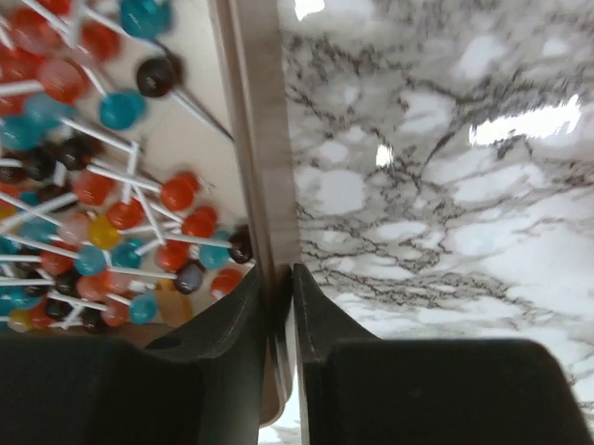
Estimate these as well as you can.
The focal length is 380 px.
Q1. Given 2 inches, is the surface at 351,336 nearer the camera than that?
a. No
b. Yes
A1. a

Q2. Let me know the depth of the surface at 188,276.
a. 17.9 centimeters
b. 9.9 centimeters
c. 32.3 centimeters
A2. a

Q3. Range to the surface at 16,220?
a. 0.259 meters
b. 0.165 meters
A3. b

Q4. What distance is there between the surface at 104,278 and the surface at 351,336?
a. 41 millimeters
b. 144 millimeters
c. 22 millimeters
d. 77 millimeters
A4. b

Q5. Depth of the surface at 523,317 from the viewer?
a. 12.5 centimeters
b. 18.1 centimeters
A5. b

